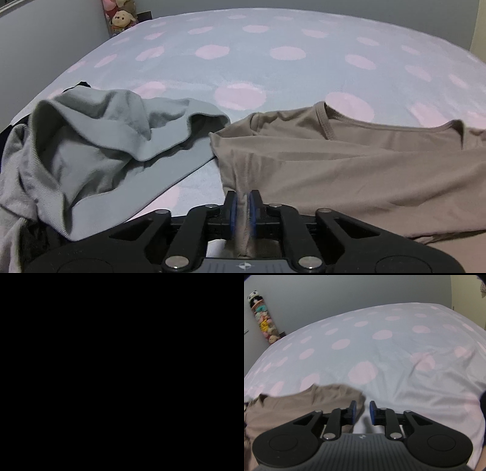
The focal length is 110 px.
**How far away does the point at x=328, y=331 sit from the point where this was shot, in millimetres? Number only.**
527

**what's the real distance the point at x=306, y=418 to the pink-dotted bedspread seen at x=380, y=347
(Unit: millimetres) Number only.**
293

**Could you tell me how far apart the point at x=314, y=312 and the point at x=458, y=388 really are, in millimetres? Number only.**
1763

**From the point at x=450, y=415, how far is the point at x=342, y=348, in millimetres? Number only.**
363

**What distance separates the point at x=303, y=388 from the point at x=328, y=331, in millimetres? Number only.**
362

